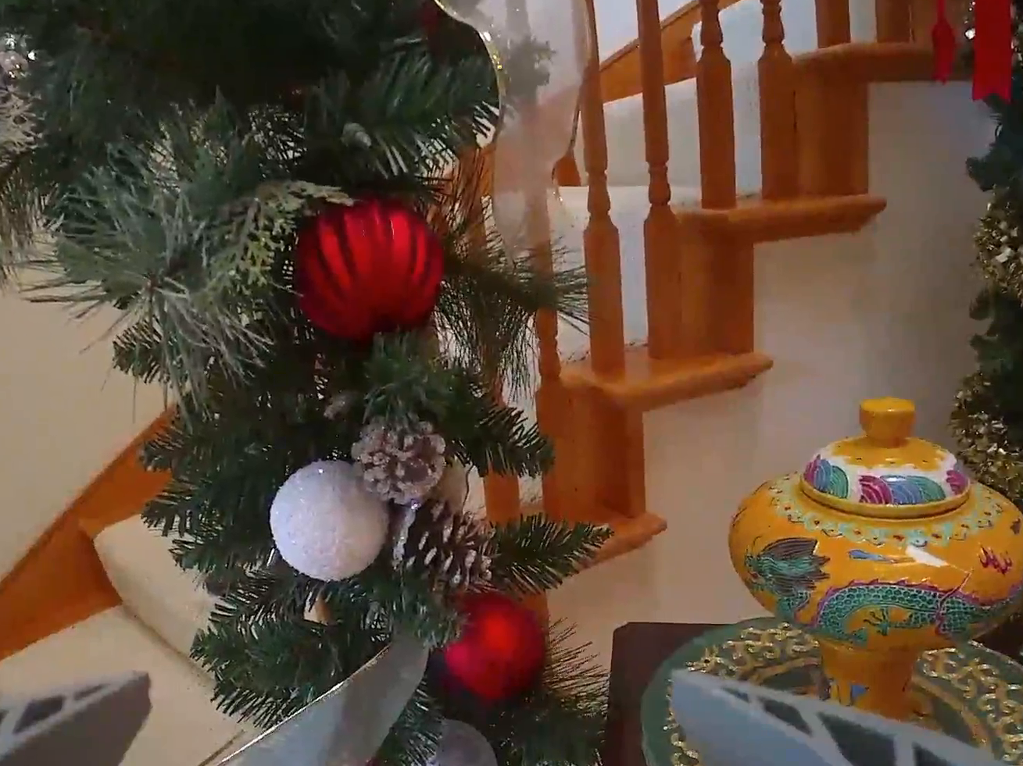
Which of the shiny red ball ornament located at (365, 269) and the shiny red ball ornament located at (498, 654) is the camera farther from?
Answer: the shiny red ball ornament located at (498, 654)
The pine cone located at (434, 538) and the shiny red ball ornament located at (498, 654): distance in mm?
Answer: 110 millimetres
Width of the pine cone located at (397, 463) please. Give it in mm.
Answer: 48 millimetres
